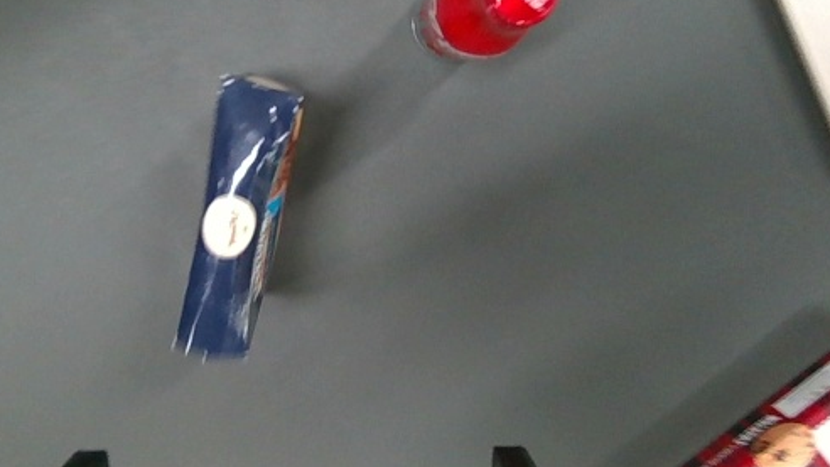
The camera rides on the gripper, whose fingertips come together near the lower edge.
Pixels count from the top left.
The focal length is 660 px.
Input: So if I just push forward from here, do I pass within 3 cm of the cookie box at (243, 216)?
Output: No.
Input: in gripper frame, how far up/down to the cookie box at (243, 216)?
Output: Up 4.0 cm.
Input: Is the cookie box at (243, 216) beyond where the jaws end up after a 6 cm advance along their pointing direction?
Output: Yes.
